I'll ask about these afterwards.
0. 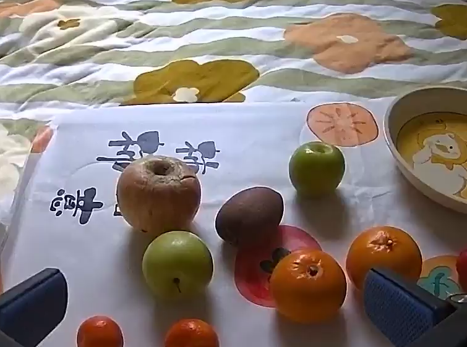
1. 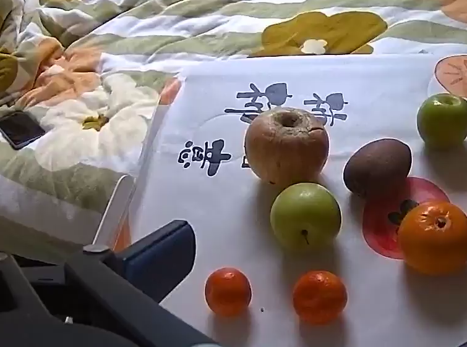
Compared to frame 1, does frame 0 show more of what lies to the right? Yes
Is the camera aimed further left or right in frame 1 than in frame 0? Left
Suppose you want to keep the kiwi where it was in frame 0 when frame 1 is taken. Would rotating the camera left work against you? Yes
